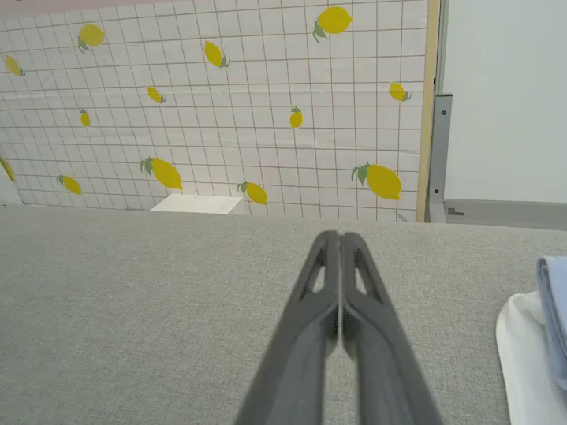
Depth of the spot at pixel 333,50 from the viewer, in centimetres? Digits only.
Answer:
81.5
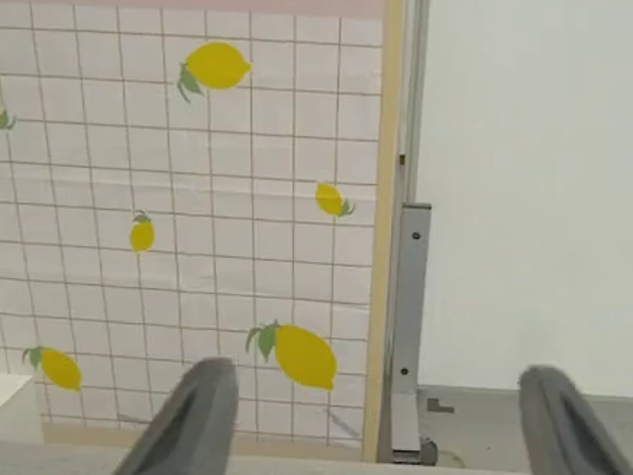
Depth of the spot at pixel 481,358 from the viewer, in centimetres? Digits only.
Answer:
107.5
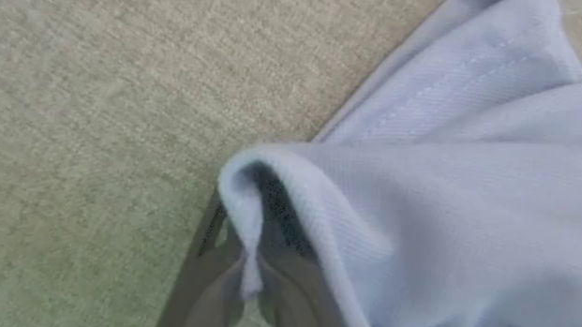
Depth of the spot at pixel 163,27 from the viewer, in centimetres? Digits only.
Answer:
10.2
